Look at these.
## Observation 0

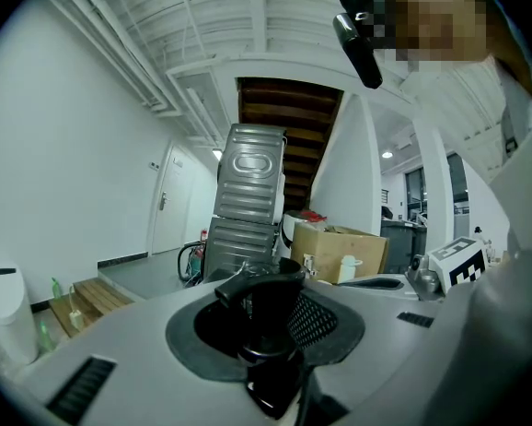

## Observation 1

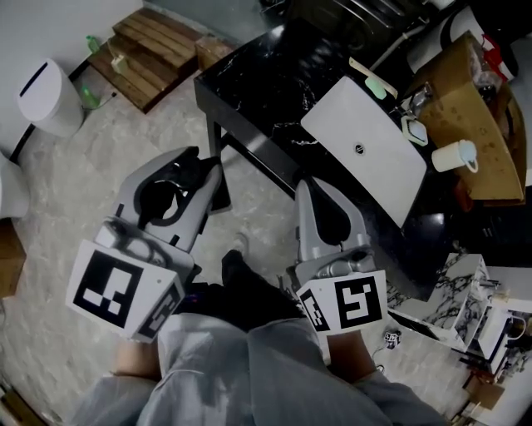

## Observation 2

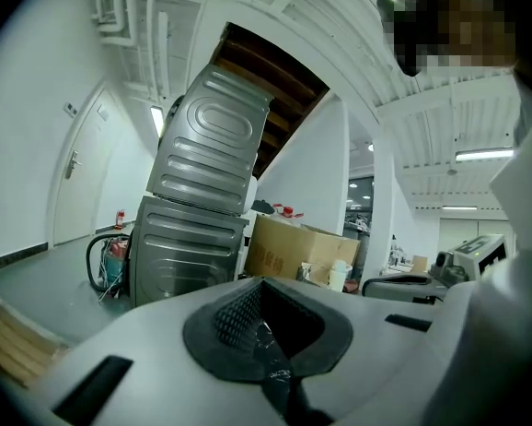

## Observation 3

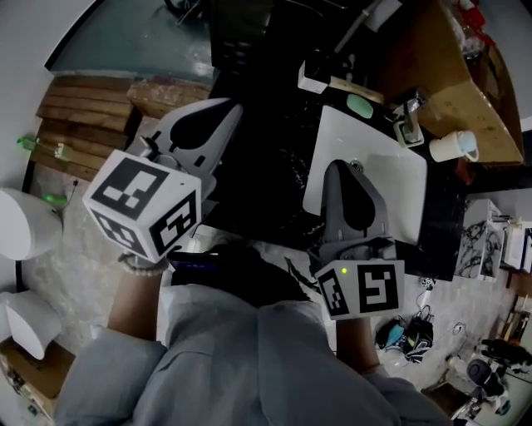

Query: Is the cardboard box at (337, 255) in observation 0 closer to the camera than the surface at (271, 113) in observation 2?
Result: yes
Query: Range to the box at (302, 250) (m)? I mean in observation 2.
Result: 0.65 metres
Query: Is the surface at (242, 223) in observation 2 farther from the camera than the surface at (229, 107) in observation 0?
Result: no
